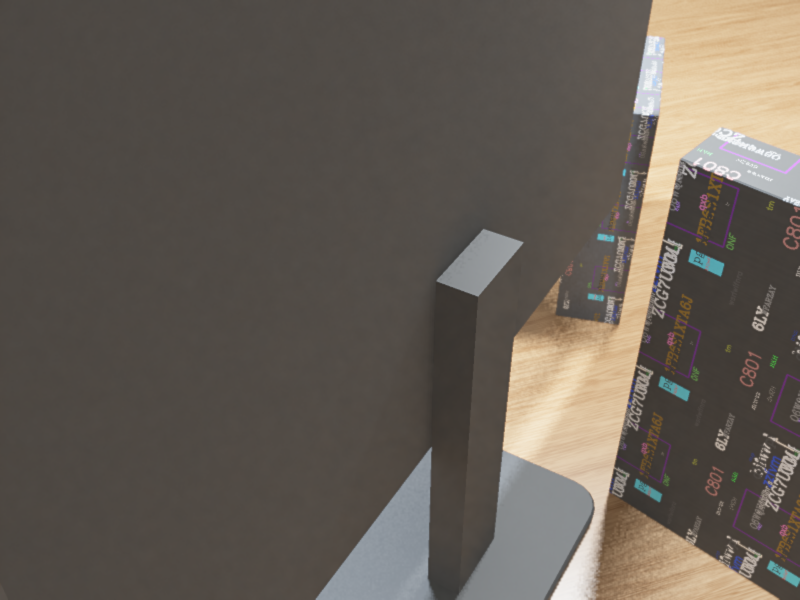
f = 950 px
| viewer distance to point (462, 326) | 20.2 in |
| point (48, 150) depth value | 9.7 in |
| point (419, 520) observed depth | 28.2 in |
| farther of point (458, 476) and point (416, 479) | point (416, 479) |
